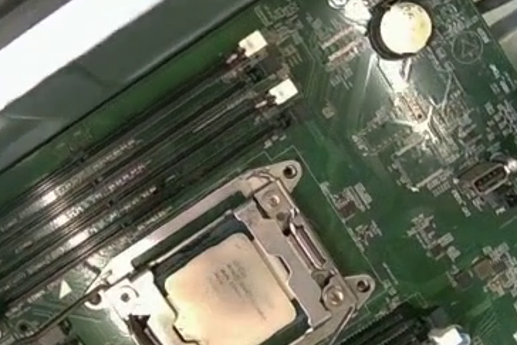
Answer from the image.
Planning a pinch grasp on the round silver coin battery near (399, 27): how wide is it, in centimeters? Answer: 2.4 centimeters or so.
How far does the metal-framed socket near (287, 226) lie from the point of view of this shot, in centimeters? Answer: Roughly 22.6 centimeters.
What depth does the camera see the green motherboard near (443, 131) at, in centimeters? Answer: I'd estimate 22.7 centimeters.
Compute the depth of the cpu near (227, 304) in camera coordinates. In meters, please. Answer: Approximately 0.225 meters.
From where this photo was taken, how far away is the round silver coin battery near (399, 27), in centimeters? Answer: 21.7 centimeters.
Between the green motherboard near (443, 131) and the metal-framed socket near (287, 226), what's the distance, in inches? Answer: Roughly 2.9 inches in a straight line.
